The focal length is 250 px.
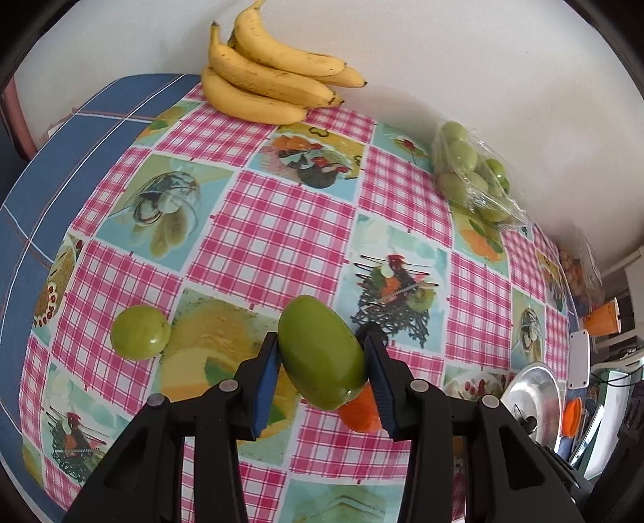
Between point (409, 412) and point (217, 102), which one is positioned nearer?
point (409, 412)

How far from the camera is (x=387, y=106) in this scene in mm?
307

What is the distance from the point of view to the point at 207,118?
9.86 inches

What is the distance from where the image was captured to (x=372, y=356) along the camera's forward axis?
96mm

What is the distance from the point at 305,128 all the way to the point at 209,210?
0.172 meters

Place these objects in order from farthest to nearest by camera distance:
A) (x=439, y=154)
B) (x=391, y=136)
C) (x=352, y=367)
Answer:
(x=391, y=136), (x=439, y=154), (x=352, y=367)

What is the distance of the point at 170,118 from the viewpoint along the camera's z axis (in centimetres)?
23.6

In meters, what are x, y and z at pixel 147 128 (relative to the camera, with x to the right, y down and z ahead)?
(-0.230, -0.196, 0.223)

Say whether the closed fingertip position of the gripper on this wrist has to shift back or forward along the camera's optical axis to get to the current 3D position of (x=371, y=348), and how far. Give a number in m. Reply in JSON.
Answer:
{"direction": "back", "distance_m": 0.030}

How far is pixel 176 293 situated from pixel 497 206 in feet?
1.217

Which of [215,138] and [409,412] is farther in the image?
[215,138]

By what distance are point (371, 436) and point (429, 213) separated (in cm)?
24.9

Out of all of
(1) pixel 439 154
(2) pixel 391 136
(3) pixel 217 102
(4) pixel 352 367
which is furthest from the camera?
(2) pixel 391 136

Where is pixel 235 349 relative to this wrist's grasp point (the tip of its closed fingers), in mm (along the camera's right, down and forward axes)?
(-64, 20, 43)

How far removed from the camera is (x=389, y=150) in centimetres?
30.5

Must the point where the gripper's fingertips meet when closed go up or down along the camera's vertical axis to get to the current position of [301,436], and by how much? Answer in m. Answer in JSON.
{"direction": "down", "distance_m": 0.088}

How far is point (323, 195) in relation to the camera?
0.241 metres

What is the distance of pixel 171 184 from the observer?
0.670 feet

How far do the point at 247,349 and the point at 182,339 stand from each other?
5.2 centimetres

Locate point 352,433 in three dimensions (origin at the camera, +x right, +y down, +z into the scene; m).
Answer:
(0.026, 0.127, 0.170)

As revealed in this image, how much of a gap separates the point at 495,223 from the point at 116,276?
18.54 inches

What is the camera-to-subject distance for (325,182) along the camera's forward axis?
24.7 cm

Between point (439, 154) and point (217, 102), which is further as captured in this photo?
point (439, 154)

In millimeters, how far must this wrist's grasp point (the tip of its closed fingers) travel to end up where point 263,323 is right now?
71

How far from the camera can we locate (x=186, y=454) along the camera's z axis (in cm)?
13.2

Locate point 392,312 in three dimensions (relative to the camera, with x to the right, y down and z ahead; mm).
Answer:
(65, 33, 216)

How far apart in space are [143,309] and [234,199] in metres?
0.130
